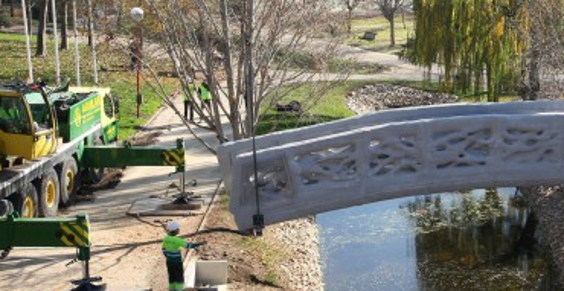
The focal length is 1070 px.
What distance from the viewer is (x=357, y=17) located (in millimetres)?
75603

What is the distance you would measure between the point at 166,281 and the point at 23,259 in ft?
10.7

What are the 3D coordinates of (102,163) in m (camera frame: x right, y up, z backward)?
(-4.20, -0.42, -25.58)

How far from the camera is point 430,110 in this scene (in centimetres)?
1971

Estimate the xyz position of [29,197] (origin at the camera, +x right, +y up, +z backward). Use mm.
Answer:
(-5180, -1059, -22537)

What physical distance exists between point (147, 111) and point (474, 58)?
11.5 meters

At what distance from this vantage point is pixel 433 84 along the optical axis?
42046 mm

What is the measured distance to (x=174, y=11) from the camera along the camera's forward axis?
23232 mm

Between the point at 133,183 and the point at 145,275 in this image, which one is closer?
the point at 145,275

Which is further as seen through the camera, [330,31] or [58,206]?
[330,31]

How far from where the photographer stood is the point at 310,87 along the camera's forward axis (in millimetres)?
38234

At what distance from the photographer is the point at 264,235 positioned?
23.9 m

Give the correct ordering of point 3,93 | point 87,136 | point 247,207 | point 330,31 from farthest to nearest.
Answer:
point 330,31 > point 87,136 > point 3,93 > point 247,207

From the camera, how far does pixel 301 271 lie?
22232 millimetres

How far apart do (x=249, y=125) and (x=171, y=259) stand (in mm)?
4552

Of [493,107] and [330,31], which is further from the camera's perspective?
[330,31]

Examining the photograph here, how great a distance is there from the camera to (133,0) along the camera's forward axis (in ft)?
118

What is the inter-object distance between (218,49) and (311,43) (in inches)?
264

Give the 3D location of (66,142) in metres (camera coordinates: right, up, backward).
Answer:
(-4.92, 0.08, -24.91)

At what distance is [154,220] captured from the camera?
23596 millimetres

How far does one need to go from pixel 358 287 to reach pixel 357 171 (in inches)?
175

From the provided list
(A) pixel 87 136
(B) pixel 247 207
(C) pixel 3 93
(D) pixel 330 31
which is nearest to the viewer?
(B) pixel 247 207

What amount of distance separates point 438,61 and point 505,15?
3.67 metres
